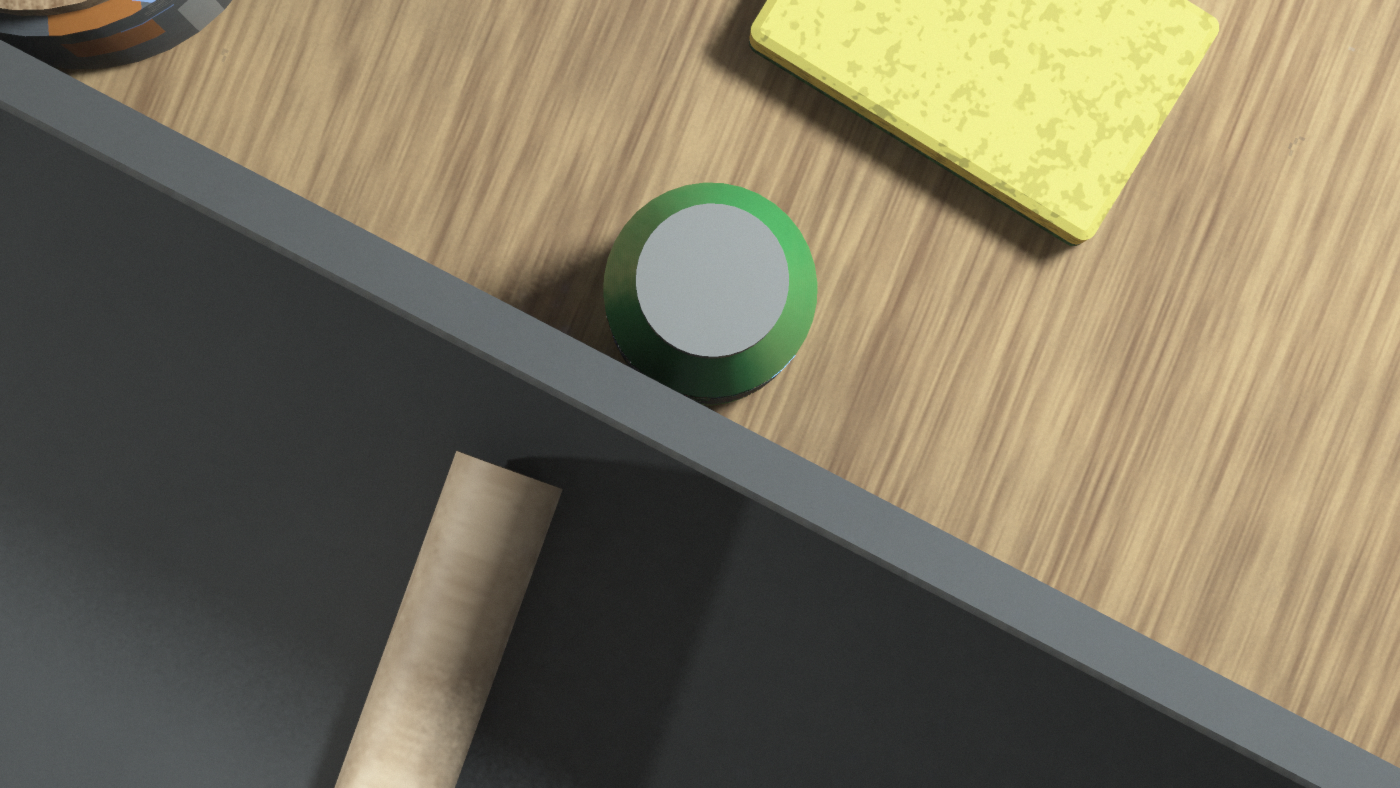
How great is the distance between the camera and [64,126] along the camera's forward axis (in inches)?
31.97

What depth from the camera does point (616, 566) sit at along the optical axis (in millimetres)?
978

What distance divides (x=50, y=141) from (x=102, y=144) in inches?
6.73

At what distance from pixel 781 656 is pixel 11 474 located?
0.18 m

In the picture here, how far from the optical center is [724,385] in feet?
2.91

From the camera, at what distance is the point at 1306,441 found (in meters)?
0.98

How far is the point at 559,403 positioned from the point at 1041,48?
13.4 centimetres

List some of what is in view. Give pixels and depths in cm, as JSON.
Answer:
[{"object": "sponge", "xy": [1003, 87], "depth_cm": 95.7}]

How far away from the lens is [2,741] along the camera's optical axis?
0.98m

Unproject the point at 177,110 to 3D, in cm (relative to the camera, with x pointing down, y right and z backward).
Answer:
(-6.4, -11.8, -98.2)

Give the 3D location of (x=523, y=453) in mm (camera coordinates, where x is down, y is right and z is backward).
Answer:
(13, -40, -978)

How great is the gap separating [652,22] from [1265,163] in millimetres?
142

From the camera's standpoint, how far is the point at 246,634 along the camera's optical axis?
0.98 metres

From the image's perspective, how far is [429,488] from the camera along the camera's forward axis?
978 millimetres

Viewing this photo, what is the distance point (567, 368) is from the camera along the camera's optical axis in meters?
0.81
